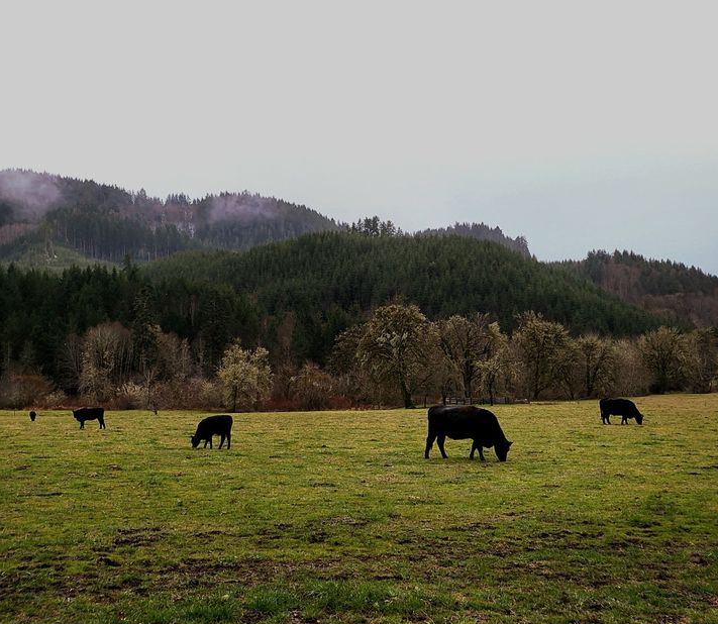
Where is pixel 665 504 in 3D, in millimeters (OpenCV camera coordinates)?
(11076, 6966, 18571)

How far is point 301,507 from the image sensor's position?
1806 cm

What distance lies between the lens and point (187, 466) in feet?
83.1

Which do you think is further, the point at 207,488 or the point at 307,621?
the point at 207,488

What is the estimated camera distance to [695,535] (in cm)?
1544

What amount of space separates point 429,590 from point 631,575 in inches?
205

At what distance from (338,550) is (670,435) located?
31.3 meters

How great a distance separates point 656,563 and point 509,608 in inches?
215

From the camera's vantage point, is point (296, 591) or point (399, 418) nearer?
point (296, 591)

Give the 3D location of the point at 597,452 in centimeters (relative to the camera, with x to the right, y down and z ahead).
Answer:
(1356, 805, 2924)

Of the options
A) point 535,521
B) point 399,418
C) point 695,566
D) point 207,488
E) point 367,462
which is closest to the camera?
point 695,566

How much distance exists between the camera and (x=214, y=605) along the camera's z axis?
1028 centimetres

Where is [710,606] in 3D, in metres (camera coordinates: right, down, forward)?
(7.24, 6.08, 10.61)

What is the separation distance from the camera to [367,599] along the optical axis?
1056cm

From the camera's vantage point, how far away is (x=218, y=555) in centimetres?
1325

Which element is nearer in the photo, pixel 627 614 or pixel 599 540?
pixel 627 614

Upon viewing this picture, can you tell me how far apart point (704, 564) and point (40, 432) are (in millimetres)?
41331

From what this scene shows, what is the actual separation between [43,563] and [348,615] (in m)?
8.17

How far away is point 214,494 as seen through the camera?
19.8 meters

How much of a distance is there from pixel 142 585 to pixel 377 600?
5285 millimetres

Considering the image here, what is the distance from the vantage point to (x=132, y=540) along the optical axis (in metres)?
14.4

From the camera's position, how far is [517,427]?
41265 mm

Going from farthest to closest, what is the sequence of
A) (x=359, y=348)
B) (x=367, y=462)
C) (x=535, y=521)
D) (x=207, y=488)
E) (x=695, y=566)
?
(x=359, y=348) → (x=367, y=462) → (x=207, y=488) → (x=535, y=521) → (x=695, y=566)
